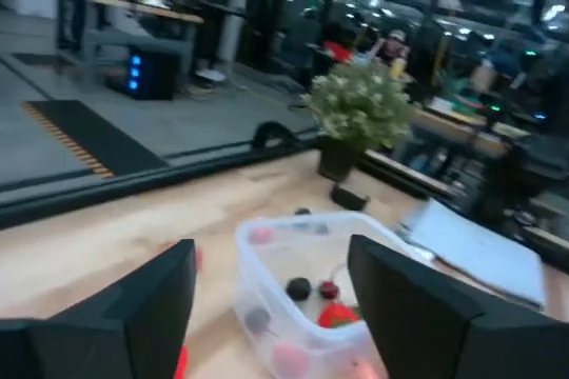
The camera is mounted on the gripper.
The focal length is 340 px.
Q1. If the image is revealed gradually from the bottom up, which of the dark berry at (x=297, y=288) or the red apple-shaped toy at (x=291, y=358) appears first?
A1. the red apple-shaped toy

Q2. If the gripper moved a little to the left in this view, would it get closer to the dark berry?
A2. no

